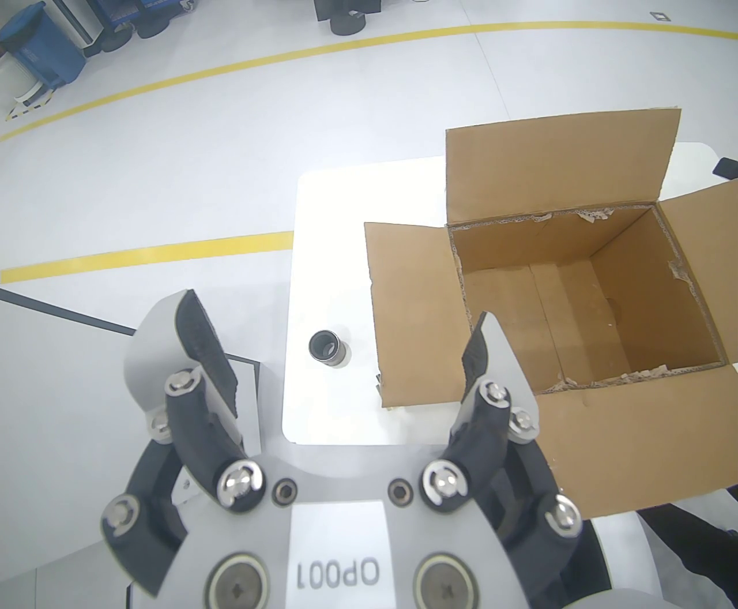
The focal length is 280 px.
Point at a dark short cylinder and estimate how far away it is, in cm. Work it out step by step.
Position in the image: (326, 348)
Edges: (316, 359), (338, 337)
Size in pixels = √((338 - 316)² + (359 - 337)²) = 31 px
Actual size ≈ 4.9 cm
Depth = focal length × actual size / size in pixels = 280 × 4.9 / 31 = 44.3 cm
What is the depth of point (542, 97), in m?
1.44
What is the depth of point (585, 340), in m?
0.46
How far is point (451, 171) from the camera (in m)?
0.35
